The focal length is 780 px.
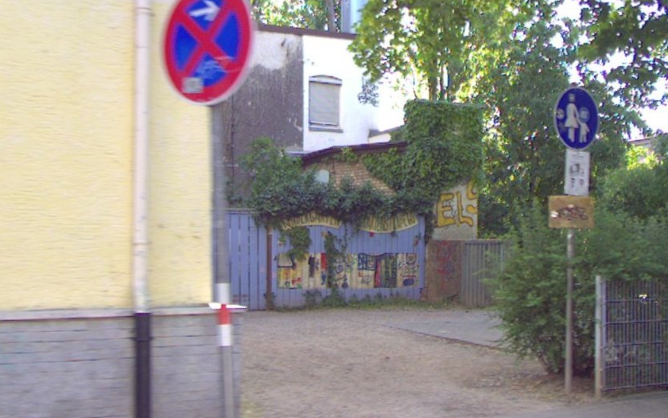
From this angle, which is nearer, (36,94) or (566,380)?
(36,94)

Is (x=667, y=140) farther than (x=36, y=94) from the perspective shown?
Yes

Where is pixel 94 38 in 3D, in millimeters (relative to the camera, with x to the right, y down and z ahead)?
(-1667, -1131, 5426)

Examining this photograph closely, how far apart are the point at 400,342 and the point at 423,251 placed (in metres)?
8.49

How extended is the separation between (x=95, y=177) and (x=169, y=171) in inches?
21.2

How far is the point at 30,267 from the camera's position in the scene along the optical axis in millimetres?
5161

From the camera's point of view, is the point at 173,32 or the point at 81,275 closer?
the point at 173,32

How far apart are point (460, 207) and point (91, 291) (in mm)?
15391

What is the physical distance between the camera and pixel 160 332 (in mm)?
5383

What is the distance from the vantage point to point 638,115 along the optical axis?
34747 mm

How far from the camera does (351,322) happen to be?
13092 millimetres

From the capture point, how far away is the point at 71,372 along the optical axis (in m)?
5.09

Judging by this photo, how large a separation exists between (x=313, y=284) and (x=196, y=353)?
499 inches

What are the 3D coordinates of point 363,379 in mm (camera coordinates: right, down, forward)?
(307, 1717, 8161)

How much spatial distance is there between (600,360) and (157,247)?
196 inches

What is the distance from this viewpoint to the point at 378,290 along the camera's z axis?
18784 millimetres

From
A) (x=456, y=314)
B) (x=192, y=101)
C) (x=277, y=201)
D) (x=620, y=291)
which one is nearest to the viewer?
(x=192, y=101)

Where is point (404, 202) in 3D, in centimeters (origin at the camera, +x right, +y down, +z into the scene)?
(169, -14, 1899)

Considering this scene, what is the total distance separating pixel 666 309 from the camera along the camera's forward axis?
7.93 meters

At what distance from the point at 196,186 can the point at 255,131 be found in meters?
14.5

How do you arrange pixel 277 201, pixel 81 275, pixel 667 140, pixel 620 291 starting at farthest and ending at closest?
pixel 667 140 → pixel 277 201 → pixel 620 291 → pixel 81 275

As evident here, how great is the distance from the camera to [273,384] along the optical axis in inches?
297

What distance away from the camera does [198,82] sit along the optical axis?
3831 mm
